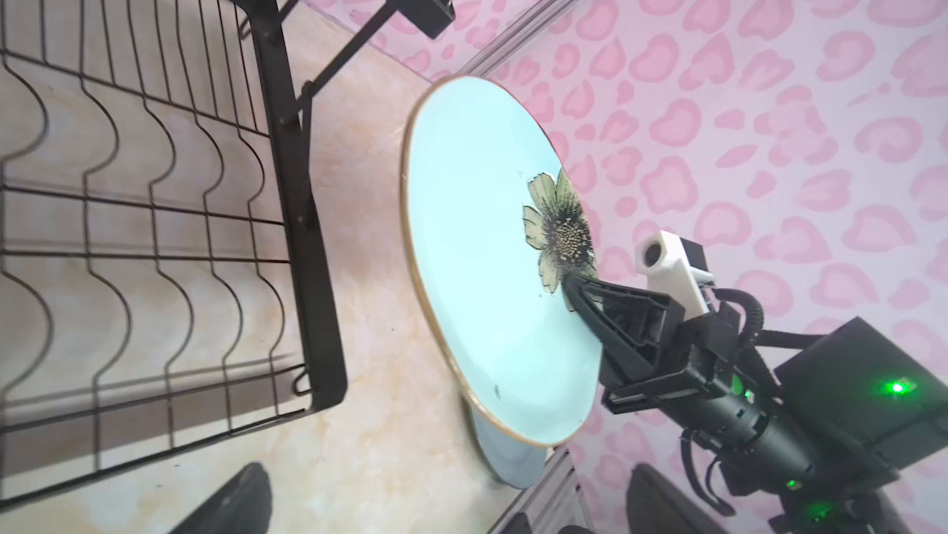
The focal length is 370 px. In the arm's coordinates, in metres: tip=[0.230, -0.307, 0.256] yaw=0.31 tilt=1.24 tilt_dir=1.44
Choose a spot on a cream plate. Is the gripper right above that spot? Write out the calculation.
Cream plate: pixel (497, 232)
Going straight down, the gripper lands at: (126, 513)
Offset right in the picture ≈ 0.076 m
Offset up in the picture ≈ 0.133 m
Picture right, in the arm's axes = (cos(yaw), sin(yaw)) = (cos(0.31), sin(0.31)) = (0.952, 0.305)
Picture up, in the arm's axes = (-sin(yaw), cos(yaw)) = (-0.305, 0.952)
Move = offset right × picture right + offset up × picture up = 0.076 × (0.952, 0.305) + 0.133 × (-0.305, 0.952) = (0.032, 0.150) m
New position = tip + move = (0.230, -0.307) + (0.032, 0.150) = (0.262, -0.157) m
Length of the move = √(0.032² + 0.150²) = 0.153 m
Lined up (within 0.02 m)? 0.153 ≥ 0.02, so no
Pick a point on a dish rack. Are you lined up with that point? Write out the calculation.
Dish rack: pixel (135, 319)
Going straight down, the gripper lands at: (126, 513)
Offset right in the picture ≈ -0.035 m (measured parallel to the ground, though from here the point appears right of the landing spot)
Offset up in the picture ≈ 0.109 m
Picture right, in the arm's axes = (cos(yaw), sin(yaw)) = (cos(0.31), sin(0.31)) = (0.952, 0.305)
Picture up, in the arm's axes = (-sin(yaw), cos(yaw)) = (-0.305, 0.952)
Move = offset right × picture right + offset up × picture up = -0.035 × (0.952, 0.305) + 0.109 × (-0.305, 0.952) = (-0.067, 0.093) m
New position = tip + move = (0.230, -0.307) + (-0.067, 0.093) = (0.163, -0.214) m
Length of the move = √((-0.067)² + 0.093²) = 0.115 m
Lined up (within 0.02 m)? 0.115 ≥ 0.02, so no
